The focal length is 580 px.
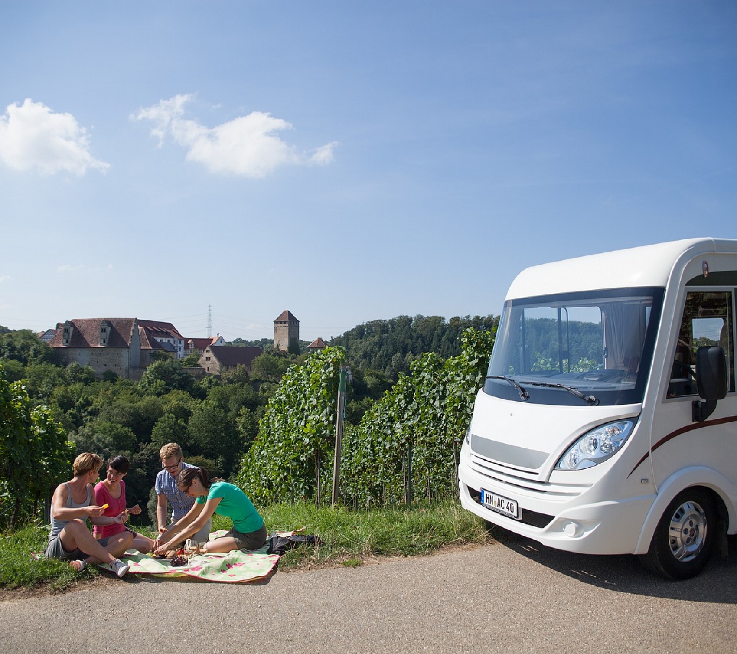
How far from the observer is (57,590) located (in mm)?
4203

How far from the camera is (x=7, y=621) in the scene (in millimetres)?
3727

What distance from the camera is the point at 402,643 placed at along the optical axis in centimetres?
347

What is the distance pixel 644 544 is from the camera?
411 cm

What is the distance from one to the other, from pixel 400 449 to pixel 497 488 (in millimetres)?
7014

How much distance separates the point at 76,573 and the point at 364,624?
230 centimetres

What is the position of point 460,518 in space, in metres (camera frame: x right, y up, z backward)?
(0.88, -1.83, -5.55)

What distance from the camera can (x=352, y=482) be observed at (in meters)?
14.0

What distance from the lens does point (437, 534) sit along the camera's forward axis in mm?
5336

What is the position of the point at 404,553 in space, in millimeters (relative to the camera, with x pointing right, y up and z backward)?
(316, -1970, -5059)

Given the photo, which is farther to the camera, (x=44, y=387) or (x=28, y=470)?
(x=44, y=387)

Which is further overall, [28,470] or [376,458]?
[376,458]

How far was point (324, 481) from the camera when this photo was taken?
505 inches

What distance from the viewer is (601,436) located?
165 inches

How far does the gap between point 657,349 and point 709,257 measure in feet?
3.13

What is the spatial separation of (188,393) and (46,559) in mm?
77731

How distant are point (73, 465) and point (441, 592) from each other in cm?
307

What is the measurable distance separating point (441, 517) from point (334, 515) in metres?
1.15

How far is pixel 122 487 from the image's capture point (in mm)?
5562

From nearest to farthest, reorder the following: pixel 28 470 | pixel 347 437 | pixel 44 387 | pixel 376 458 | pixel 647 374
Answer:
pixel 647 374 < pixel 28 470 < pixel 376 458 < pixel 347 437 < pixel 44 387

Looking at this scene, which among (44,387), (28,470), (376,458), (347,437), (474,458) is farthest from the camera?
(44,387)

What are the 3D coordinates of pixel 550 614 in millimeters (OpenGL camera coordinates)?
(1199, -1892, -3818)

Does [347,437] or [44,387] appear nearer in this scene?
[347,437]
